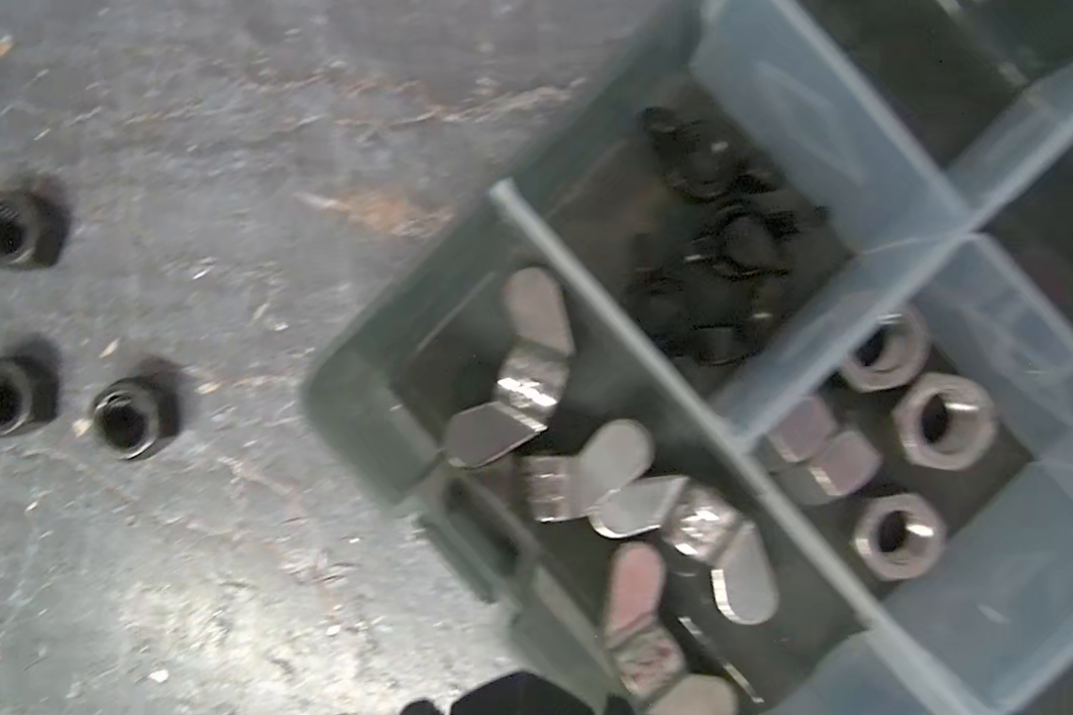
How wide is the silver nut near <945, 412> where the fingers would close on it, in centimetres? 2.7
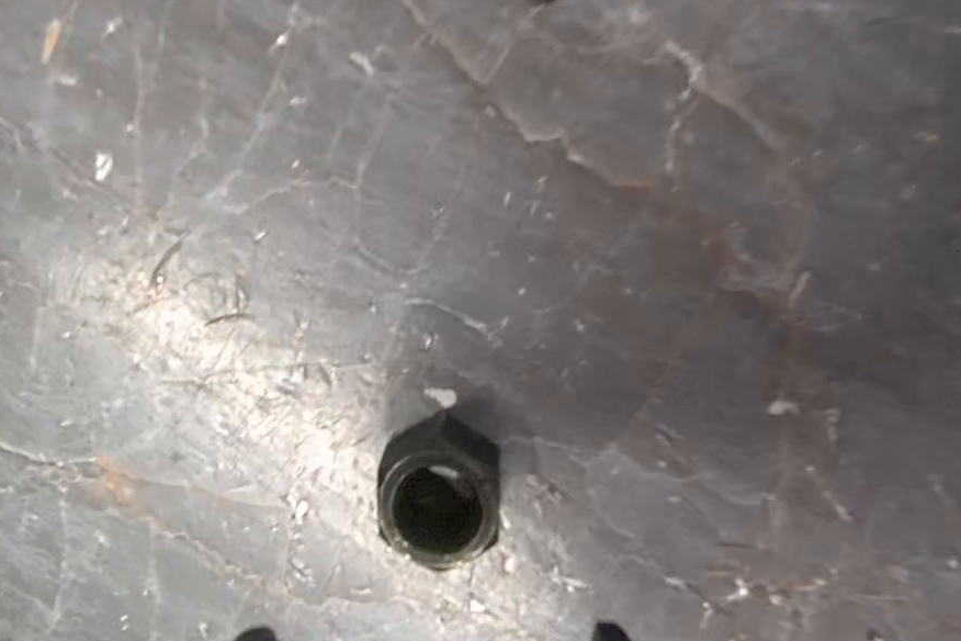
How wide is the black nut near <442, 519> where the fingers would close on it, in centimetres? 2.0
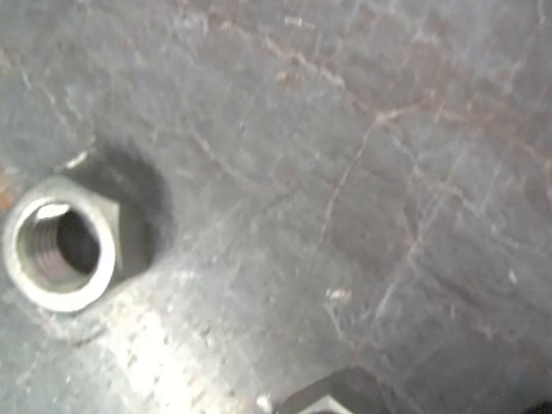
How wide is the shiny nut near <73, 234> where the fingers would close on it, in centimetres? 2.7
